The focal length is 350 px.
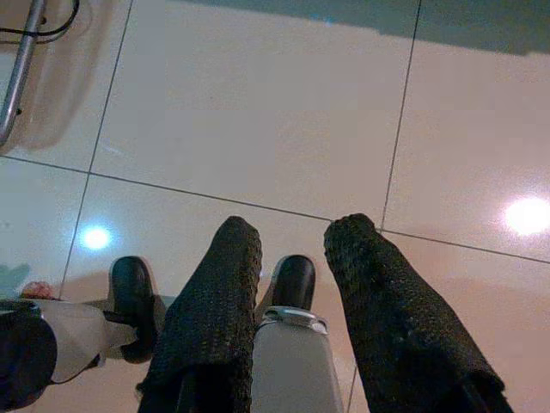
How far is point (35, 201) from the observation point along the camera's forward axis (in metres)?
0.665

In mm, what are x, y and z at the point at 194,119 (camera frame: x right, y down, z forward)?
(-152, -157, 655)

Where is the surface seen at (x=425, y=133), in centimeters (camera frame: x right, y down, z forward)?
(28.4, -13.0, 65.6)

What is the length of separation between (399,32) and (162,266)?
618 mm

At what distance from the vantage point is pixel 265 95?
2.152 ft

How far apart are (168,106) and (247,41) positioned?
196mm

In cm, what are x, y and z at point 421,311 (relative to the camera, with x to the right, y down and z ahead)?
(2.7, 2.0, 6.4)

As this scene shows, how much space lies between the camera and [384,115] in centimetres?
63.7

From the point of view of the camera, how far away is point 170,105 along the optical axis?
65.7cm

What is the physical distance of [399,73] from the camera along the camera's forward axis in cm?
64.1

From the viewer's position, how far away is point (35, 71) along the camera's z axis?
26.37 inches

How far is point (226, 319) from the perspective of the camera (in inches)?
2.44

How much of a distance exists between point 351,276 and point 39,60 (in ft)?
2.641

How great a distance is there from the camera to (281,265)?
63.8 centimetres

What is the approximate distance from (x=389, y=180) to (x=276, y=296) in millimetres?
298

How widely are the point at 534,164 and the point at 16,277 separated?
3.248ft

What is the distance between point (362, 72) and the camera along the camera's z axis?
646 millimetres

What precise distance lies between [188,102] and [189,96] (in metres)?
0.012
